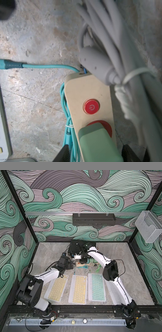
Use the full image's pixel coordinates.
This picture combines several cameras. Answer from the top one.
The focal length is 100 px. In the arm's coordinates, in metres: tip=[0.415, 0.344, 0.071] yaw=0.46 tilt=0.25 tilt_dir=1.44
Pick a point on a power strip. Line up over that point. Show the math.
Power strip: at (87, 90)
Where the gripper would land: (88, 116)
Error right in the picture ≈ -0.004 m
Error up in the picture ≈ 0.048 m
Picture right, in the arm's axes = (cos(yaw), sin(yaw)) = (cos(0.46), sin(0.46)) = (0.896, 0.444)
Picture up, in the arm's axes = (-sin(yaw), cos(yaw)) = (-0.444, 0.896)
Move = error right × picture right + error up × picture up = -0.004 × (0.896, 0.444) + 0.048 × (-0.444, 0.896) = (-0.025, 0.041) m
Target = tip + move = (0.415, 0.344) + (-0.025, 0.041) = (0.390, 0.385) m
Distance to move = √((-0.025)² + 0.041²) = 0.048 m
Lined up before the move (within 0.02 m)? 0.048 ≥ 0.02, so no
